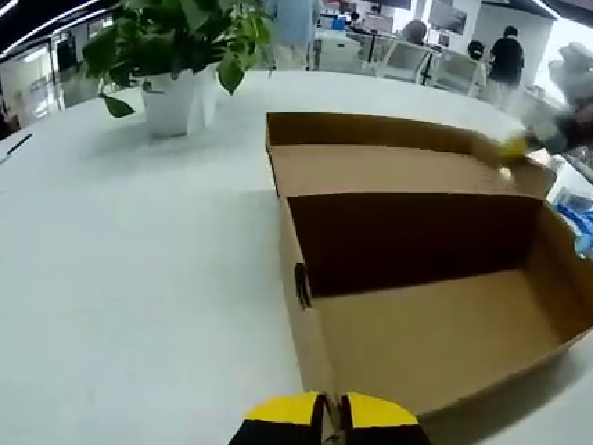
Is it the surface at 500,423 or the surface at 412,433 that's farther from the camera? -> surface at 500,423
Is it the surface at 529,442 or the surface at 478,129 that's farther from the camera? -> surface at 478,129
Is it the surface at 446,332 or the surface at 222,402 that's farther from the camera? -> surface at 446,332
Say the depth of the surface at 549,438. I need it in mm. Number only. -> 124
